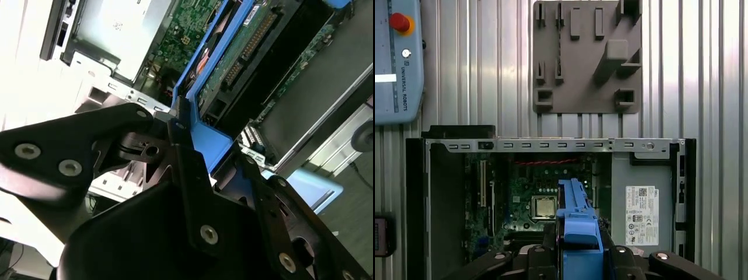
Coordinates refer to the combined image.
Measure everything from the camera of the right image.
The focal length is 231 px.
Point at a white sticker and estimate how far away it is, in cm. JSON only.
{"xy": [640, 208], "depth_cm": 29.7}
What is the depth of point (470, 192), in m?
0.440
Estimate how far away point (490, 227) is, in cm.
37.1
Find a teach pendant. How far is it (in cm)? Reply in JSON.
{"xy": [395, 58], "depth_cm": 41.4}
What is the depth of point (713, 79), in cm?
44.7
